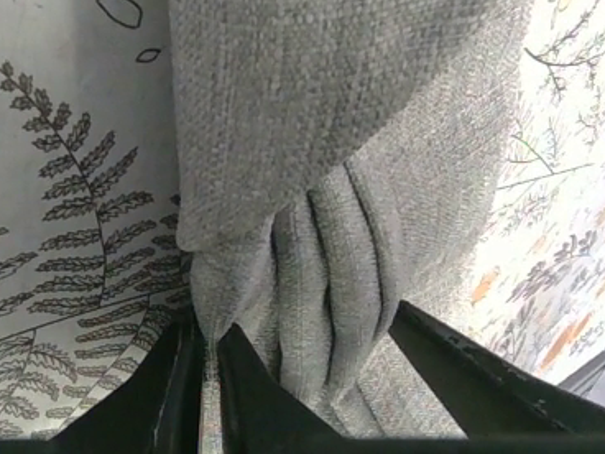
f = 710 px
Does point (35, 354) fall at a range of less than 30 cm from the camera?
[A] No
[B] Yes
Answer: B
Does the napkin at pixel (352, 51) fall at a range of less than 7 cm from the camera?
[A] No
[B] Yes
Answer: A
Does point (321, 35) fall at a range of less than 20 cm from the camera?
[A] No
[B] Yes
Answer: B
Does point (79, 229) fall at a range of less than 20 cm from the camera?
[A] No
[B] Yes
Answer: B
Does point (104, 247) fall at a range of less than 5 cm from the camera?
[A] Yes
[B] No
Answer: B
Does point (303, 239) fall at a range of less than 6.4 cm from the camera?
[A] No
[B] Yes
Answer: A
